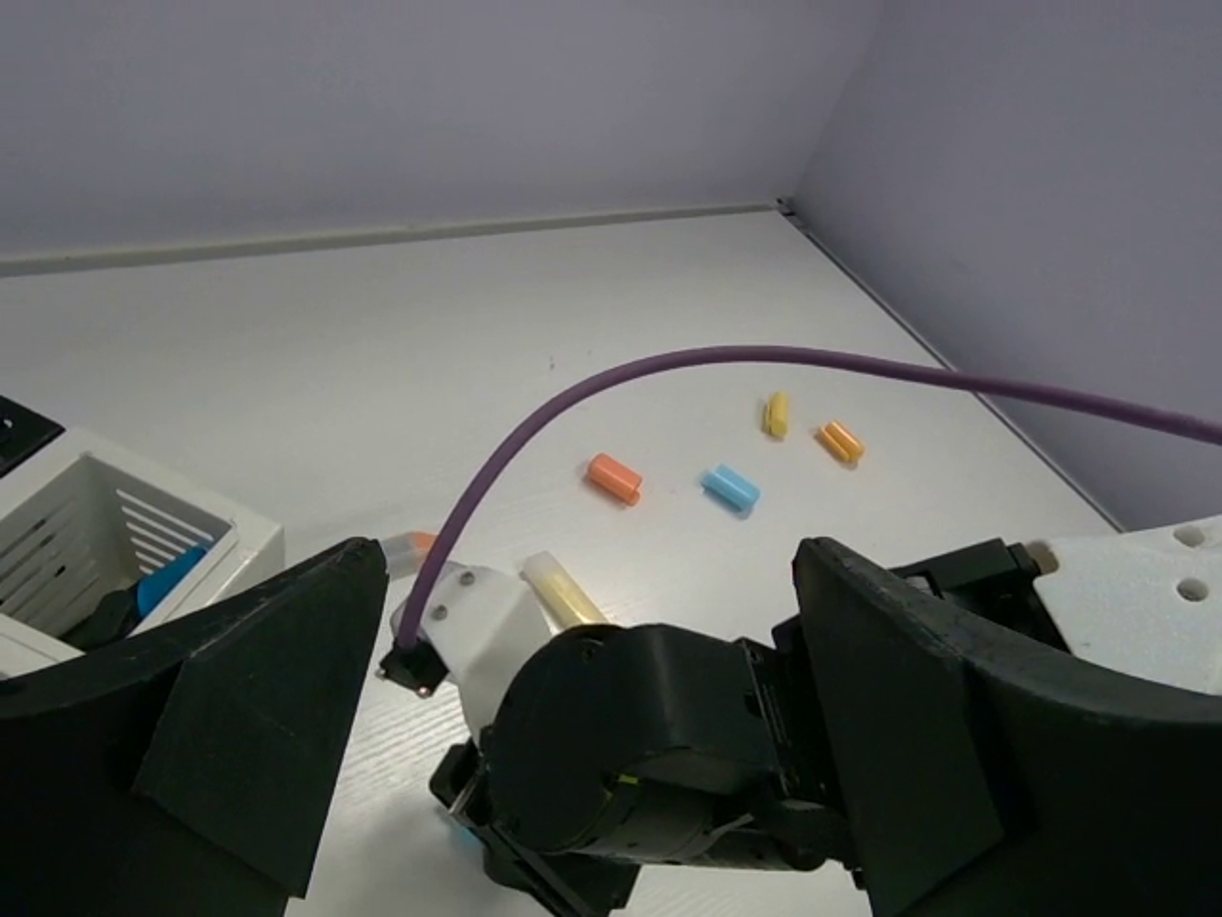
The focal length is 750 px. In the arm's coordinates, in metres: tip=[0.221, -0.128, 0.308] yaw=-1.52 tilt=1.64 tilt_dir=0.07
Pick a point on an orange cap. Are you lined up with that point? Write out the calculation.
Orange cap: pixel (617, 478)
Spot straight below the gripper: (505, 741)
Offset right in the image ≈ 0.090 m
Offset up in the image ≈ 0.289 m
Image right, in the arm's axes = (cos(yaw), sin(yaw)) = (cos(-1.52), sin(-1.52)) = (0.051, -0.999)
Image up, in the arm's axes = (-sin(yaw), cos(yaw)) = (0.999, 0.051)
Move = offset right * image right + offset up * image up = 0.090 * (0.051, -0.999) + 0.289 * (0.999, 0.051) = (0.293, -0.075) m
New position = tip + move = (0.221, -0.128) + (0.293, -0.075) = (0.514, -0.203) m
Distance to move = sqrt(0.293^2 + (-0.075)^2) = 0.302 m
Lined up (within 0.02 m)? 0.302 >= 0.02, so no
